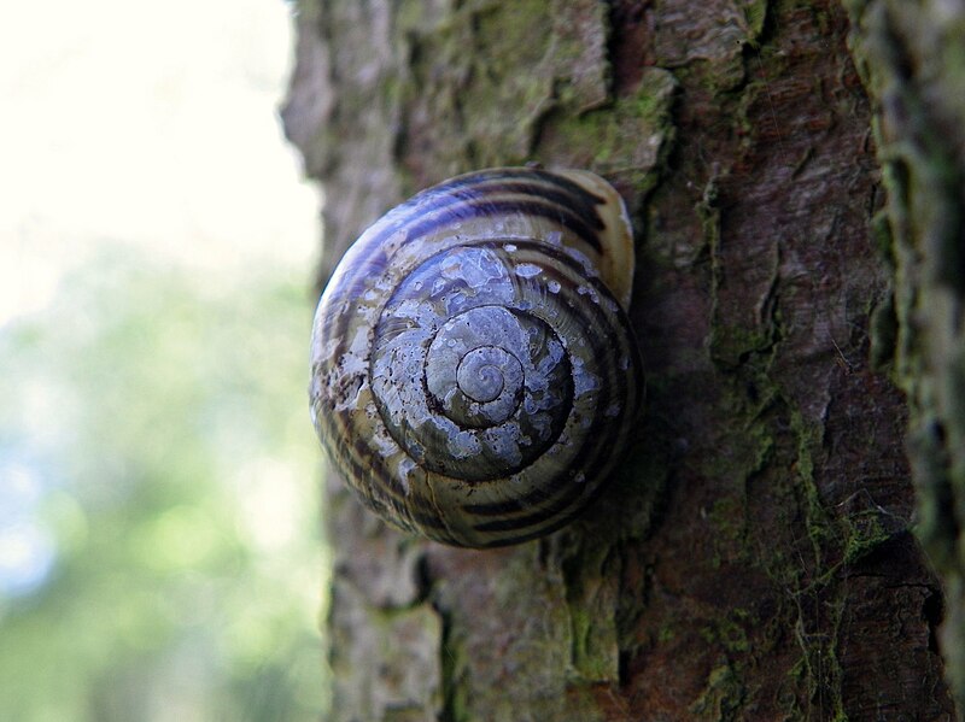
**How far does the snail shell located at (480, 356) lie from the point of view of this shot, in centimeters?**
6.6 cm

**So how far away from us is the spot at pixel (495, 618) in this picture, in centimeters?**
7.4 cm

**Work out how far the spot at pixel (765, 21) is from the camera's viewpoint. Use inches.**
2.6 in

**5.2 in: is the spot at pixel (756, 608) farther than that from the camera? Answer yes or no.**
No

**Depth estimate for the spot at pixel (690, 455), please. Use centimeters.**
6.6 cm

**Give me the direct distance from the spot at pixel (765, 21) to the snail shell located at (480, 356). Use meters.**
0.024 m

